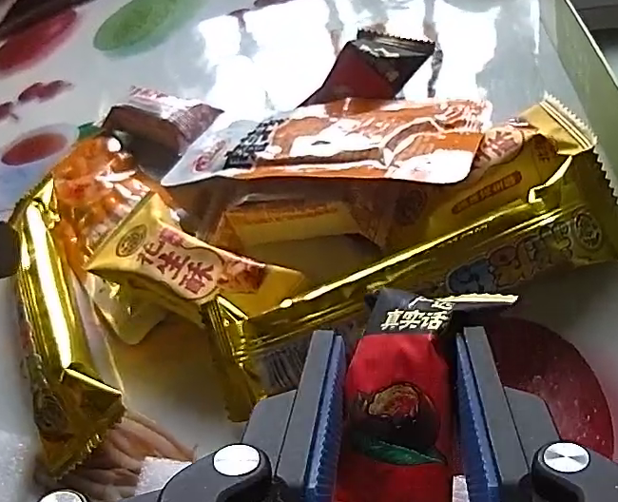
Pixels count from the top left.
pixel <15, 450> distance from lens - 6.9 inches
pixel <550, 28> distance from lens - 9.4 inches
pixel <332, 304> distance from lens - 6.2 inches
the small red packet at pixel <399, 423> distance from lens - 4.5 inches
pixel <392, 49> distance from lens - 8.9 inches
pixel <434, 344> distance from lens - 4.6 inches
